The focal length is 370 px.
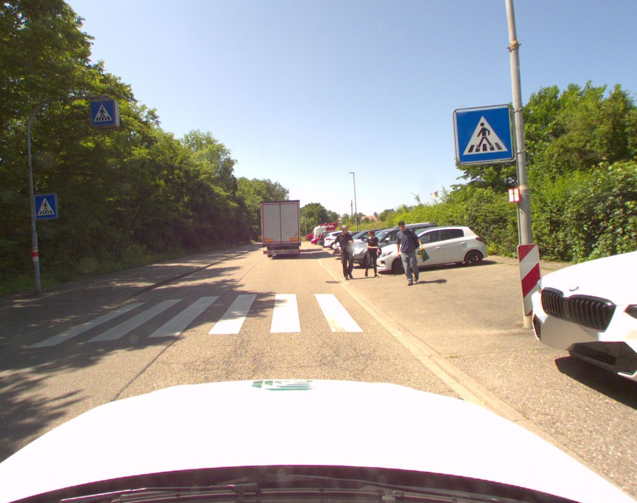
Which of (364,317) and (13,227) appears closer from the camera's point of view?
(364,317)

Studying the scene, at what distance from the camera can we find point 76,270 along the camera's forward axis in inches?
646

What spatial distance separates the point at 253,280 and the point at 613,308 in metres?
10.7

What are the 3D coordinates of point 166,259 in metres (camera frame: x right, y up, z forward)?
(-11.52, -0.63, 27.01)

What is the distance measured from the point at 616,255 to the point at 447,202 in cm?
1946

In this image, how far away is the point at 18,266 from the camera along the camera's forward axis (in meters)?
13.7

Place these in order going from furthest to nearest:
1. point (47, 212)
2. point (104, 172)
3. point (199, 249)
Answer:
point (199, 249)
point (104, 172)
point (47, 212)

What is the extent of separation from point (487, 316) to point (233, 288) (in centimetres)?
713

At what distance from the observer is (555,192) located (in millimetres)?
13053

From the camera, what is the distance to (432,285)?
1025 cm

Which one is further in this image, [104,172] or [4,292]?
[104,172]

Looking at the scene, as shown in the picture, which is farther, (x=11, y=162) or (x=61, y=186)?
(x=61, y=186)

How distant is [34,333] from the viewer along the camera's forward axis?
6737 mm

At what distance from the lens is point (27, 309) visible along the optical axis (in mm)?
8817

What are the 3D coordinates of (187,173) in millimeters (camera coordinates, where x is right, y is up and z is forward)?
(-14115, 8167, 38206)

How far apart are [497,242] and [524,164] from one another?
1198cm

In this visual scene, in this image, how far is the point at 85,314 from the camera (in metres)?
8.59

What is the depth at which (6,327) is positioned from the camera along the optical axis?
7111 mm

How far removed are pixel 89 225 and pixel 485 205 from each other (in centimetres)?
1833

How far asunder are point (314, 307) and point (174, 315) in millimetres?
2930

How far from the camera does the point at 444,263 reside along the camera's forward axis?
537 inches

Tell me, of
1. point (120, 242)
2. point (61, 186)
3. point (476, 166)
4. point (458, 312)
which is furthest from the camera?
point (476, 166)

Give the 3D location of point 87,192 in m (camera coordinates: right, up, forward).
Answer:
(-12.25, 3.06, 18.37)
